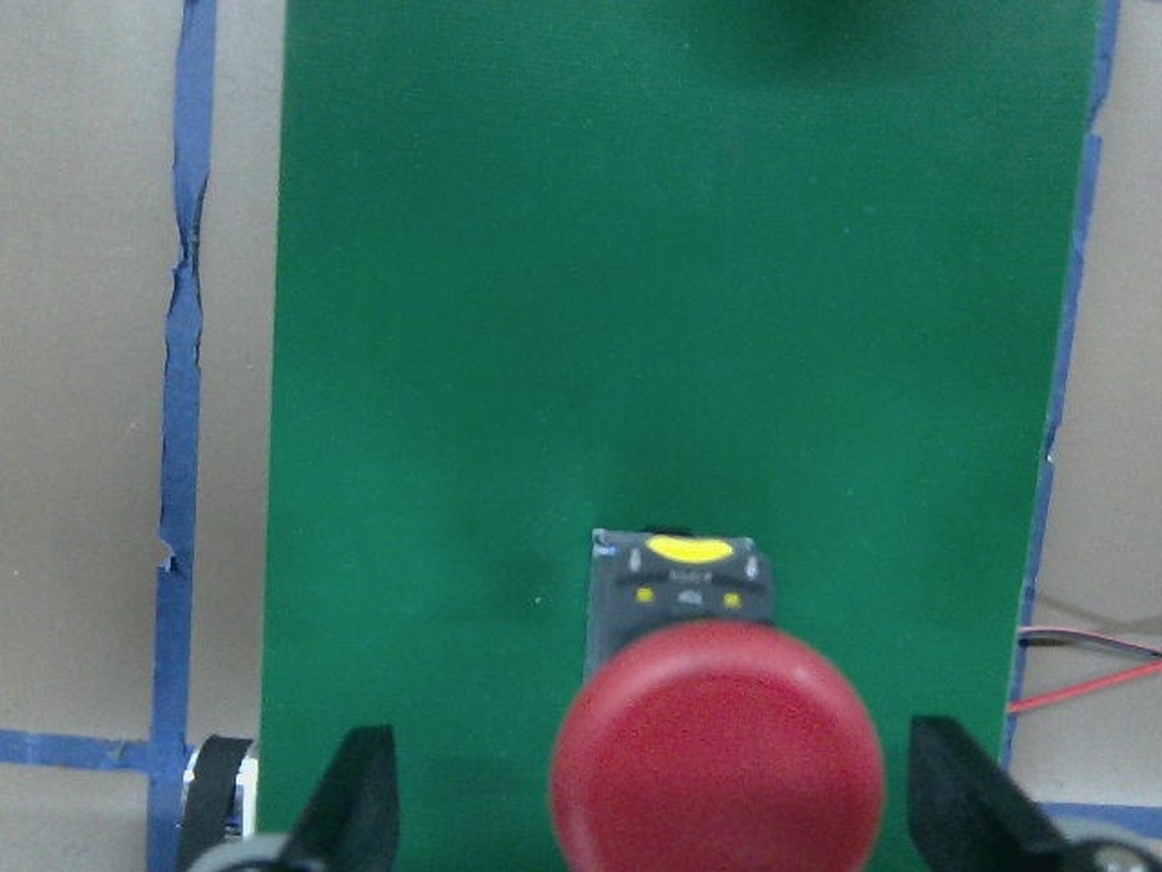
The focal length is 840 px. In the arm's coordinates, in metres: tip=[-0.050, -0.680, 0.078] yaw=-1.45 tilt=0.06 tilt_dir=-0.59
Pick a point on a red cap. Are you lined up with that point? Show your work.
Red cap: pixel (718, 749)
Going straight down, the gripper lands at: (646, 740)
Error right in the image: about 0.008 m
Error up in the image: about 0.010 m
Image right, in the arm's axes = (cos(yaw), sin(yaw)) = (cos(-1.45), sin(-1.45)) = (0.121, -0.993)
Image up, in the arm's axes = (-sin(yaw), cos(yaw)) = (0.993, 0.121)
Move = error right * image right + error up * image up = 0.008 * (0.121, -0.993) + 0.010 * (0.993, 0.121) = (0.011, -0.007) m
Goal = tip + move = (-0.050, -0.680) + (0.011, -0.007) = (-0.039, -0.687) m
Distance to move = sqrt(0.011^2 + (-0.007)^2) = 0.013 m
Lined up (within 0.02 m)? 0.013 < 0.02, so yes
